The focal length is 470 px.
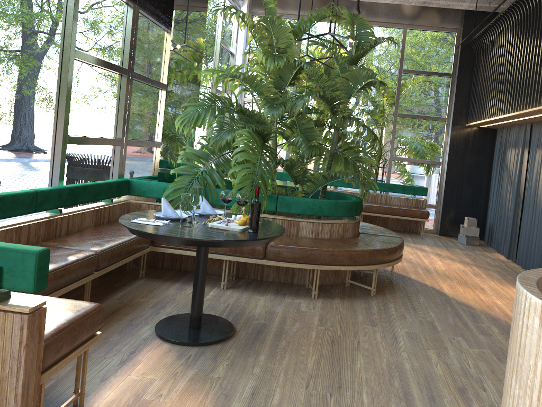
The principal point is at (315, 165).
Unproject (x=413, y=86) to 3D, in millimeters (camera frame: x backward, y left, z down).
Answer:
(-8738, -1816, -1481)

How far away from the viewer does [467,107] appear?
8453 mm

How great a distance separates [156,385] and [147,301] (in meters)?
1.31

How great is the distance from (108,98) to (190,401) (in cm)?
310

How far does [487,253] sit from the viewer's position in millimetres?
7313

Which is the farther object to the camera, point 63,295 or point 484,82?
point 484,82

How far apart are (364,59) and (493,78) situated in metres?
2.48

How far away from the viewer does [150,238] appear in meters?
2.76

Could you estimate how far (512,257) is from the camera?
696cm

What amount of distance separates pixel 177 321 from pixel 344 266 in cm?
152

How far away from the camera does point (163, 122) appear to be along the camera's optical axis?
4.74 meters

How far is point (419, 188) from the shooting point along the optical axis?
8.60 metres

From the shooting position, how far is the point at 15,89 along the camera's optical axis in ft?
10.6

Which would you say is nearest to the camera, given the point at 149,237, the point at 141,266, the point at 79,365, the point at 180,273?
the point at 79,365

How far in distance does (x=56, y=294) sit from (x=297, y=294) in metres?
2.06

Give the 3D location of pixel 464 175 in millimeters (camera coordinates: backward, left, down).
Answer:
(-8490, -2685, 177)

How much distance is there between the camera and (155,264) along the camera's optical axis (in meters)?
4.67

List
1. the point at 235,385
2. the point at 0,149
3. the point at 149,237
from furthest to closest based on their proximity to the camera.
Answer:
the point at 0,149, the point at 149,237, the point at 235,385

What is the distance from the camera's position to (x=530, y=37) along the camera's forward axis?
5.80 metres

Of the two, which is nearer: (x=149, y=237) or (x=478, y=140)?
(x=149, y=237)

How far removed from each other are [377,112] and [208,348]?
21.2ft

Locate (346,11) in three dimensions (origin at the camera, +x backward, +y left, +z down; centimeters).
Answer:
(-522, -34, -171)
